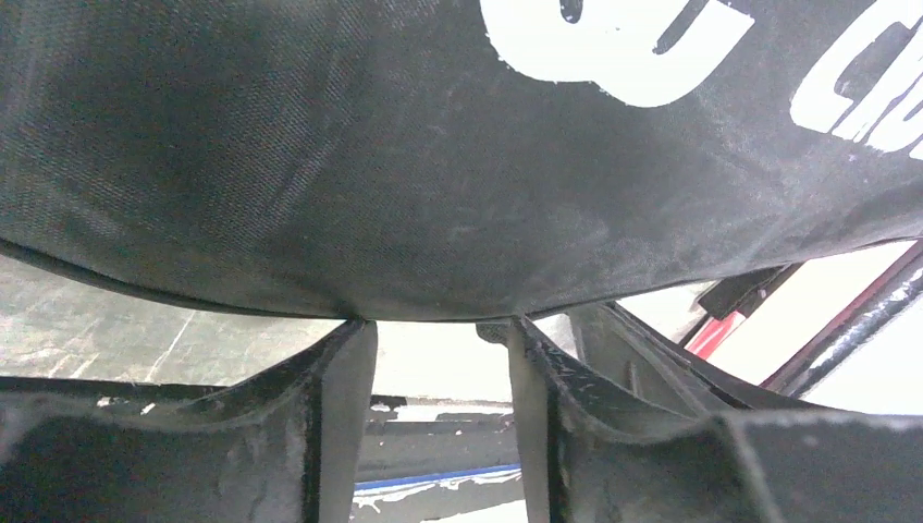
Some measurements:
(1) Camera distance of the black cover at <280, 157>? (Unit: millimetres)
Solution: approx. 91 mm
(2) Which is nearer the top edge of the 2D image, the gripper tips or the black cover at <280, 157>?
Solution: the black cover at <280, 157>
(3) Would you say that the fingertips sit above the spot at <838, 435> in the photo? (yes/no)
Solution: yes
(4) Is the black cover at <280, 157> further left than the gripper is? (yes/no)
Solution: yes
